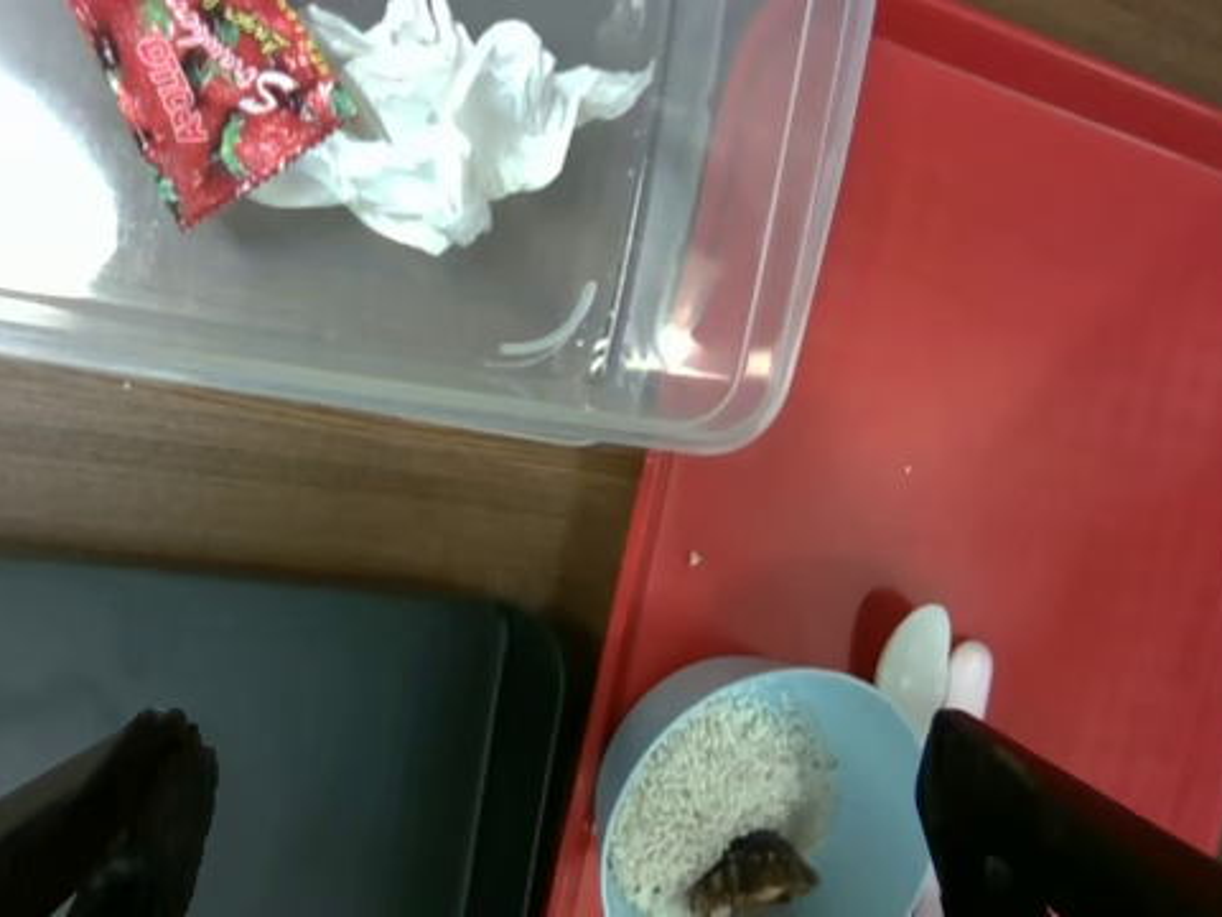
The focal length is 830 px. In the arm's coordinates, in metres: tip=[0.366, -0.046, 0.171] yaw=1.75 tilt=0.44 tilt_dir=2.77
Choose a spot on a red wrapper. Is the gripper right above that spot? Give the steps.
Red wrapper: at (235, 100)
Spot straight below the gripper: (430, 517)
Gap right in the picture ≈ -0.052 m
Gap up in the picture ≈ 0.115 m
Picture right, in the arm's axes = (cos(yaw), sin(yaw)) = (cos(1.75), sin(1.75)) = (-0.178, 0.984)
Picture up, in the arm's axes = (-sin(yaw), cos(yaw)) = (-0.984, -0.178)
Move = gap right × picture right + gap up × picture up = -0.052 × (-0.178, 0.984) + 0.115 × (-0.984, -0.178) = (-0.104, -0.072) m
Target = tip + move = (0.366, -0.046) + (-0.104, -0.072) = (0.262, -0.118) m
Distance to move = √((-0.104)² + (-0.072)²) = 0.126 m
Lined up (within 0.02 m)? 0.126 ≥ 0.02, so no
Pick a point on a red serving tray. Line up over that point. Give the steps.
Red serving tray: at (1037, 457)
Spot straight below the gripper: (430, 517)
Gap right in the picture ≈ 0.238 m
Gap up in the picture ≈ 0.018 m
Picture right, in the arm's axes = (cos(yaw), sin(yaw)) = (cos(1.75), sin(1.75)) = (-0.178, 0.984)
Picture up, in the arm's axes = (-sin(yaw), cos(yaw)) = (-0.984, -0.178)
Move = gap right × picture right + gap up × picture up = 0.238 × (-0.178, 0.984) + 0.018 × (-0.984, -0.178) = (-0.060, 0.231) m
Target = tip + move = (0.366, -0.046) + (-0.060, 0.231) = (0.306, 0.185) m
Distance to move = √((-0.060)² + 0.231²) = 0.239 m
Lined up before moving (within 0.02 m)? 0.239 ≥ 0.02, so no
